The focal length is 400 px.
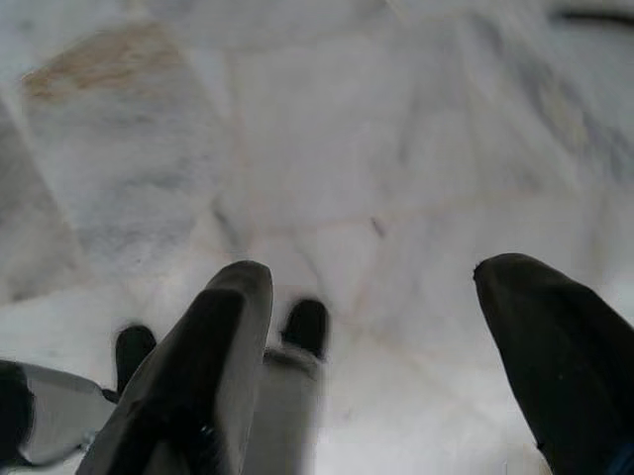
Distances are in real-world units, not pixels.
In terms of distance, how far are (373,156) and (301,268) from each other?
0.223 meters

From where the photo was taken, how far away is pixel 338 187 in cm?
66.6

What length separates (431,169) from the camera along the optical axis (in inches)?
26.17

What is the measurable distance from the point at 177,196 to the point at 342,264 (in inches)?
11.76

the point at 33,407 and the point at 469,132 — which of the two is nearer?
the point at 33,407

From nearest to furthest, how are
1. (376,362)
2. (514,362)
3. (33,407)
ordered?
(514,362), (33,407), (376,362)

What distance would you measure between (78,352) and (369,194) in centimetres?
55.4

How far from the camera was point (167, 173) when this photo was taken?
2.206 ft

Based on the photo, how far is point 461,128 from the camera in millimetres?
670

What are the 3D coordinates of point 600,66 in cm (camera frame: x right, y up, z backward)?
(52.9, 30.8, -73.2)

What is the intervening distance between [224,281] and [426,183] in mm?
623

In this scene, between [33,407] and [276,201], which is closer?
[33,407]

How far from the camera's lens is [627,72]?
0.731 metres

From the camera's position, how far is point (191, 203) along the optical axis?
66.8 centimetres

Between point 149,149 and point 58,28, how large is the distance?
329 millimetres

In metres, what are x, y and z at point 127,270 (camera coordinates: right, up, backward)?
(-0.316, -0.064, -0.664)

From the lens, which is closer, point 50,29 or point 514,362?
point 514,362

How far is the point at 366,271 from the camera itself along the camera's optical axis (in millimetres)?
656

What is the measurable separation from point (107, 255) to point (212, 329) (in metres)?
0.689

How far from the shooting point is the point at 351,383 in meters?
0.647

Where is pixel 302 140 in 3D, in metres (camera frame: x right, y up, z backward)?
(-0.023, 0.156, -0.674)

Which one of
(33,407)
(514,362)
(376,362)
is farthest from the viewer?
(376,362)

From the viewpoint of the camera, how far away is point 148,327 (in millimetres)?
658
